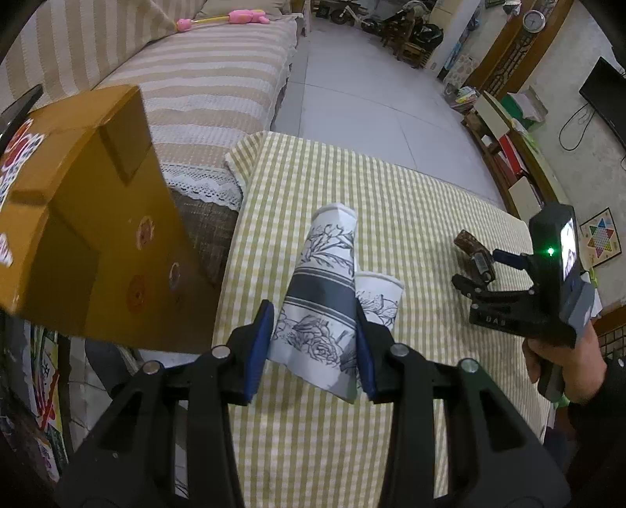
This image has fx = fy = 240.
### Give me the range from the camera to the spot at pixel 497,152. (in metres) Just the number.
1.234

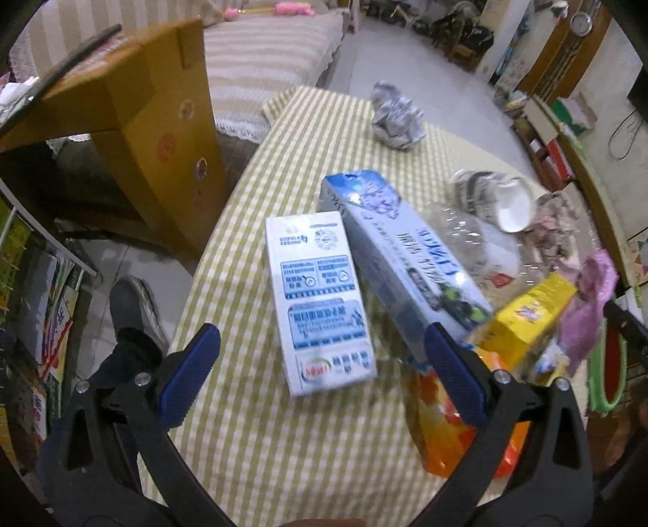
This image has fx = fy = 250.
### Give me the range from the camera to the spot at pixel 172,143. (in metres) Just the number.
0.153

